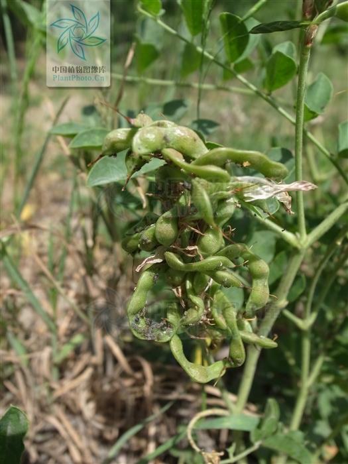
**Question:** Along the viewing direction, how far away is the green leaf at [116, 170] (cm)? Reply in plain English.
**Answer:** That's 33.2 cm.

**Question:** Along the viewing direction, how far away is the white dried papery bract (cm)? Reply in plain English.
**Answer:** That's 26.7 cm.

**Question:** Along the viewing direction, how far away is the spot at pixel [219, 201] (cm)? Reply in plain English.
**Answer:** That's 26.8 cm.

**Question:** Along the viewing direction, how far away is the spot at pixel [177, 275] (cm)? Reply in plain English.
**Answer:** That's 27.5 cm.

